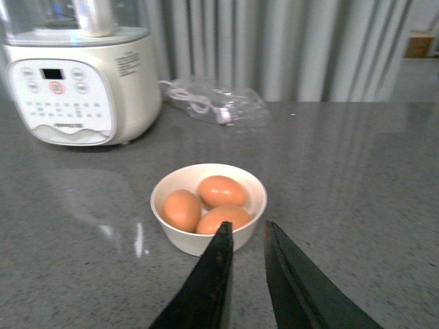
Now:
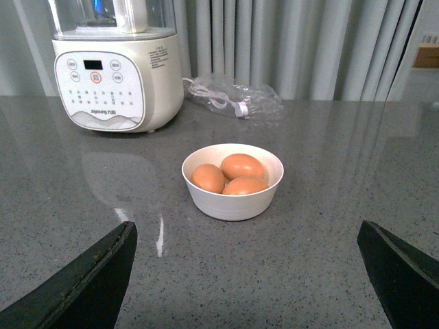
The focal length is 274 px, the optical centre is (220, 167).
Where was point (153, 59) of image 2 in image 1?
[122, 66]
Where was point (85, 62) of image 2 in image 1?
[43, 70]
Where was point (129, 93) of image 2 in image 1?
[96, 105]
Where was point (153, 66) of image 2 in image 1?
[122, 74]
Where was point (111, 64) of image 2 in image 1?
[73, 73]
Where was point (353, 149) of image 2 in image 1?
[342, 160]
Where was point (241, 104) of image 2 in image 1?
[222, 110]
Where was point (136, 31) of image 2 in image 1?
[100, 35]
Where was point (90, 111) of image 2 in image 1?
[53, 124]
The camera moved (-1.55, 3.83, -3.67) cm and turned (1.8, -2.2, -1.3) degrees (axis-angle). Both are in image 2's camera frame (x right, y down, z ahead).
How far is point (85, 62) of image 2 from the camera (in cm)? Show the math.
In image 1: (43, 70)
Lens distortion: small
Without the rotation = (43, 70) rotated by (-1.8, 2.2, 1.3) degrees = (61, 78)
Shift in x = 61 - 85 = -24 px
Pixels from centre = 61 - 220 = -159 px
Depth = (focal length · move right - pixels from centre · move ahead) / shift = (274 · (-1.55) - (-159) · (-3.67)) / (-24) = (-424.7 - 583.53) / (-24) = -1008.23 / (-24) = 42.0 cm
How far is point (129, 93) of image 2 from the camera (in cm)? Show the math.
In image 1: (96, 105)
Lens distortion: small
Without the rotation = (96, 105) rotated by (-1.8, 2.2, 1.3) degrees = (111, 112)
Shift in y = 112 - 93 = 19 px
Pixels from centre = 112 - 167 = -55 px
Depth = (focal length · move down - pixels from centre · move ahead) / shift = (274 · 3.83 - (-55) · (-3.67)) / 19 = (1049.42 - 201.85) / 19 = 847.57 / 19 = 44.6 cm
